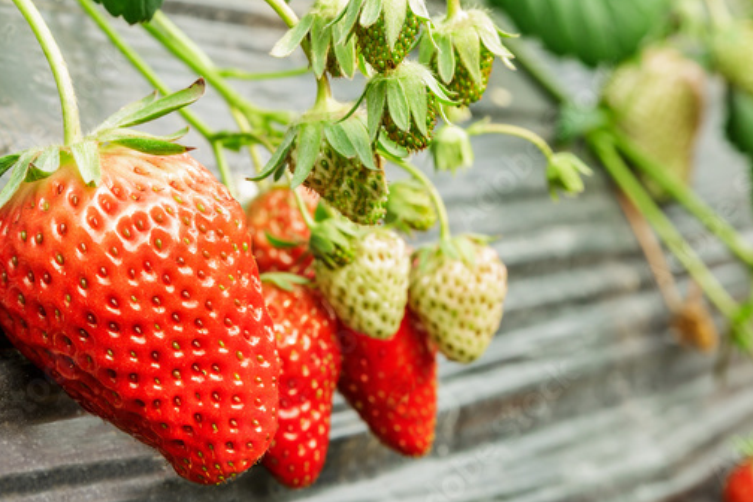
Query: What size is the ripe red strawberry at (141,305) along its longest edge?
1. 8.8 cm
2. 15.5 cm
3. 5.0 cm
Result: 3.
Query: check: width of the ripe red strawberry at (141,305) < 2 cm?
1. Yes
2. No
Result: 2.
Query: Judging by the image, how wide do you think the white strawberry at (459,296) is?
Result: 1.6 cm
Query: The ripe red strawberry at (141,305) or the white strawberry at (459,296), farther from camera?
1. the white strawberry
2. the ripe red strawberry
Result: 1.
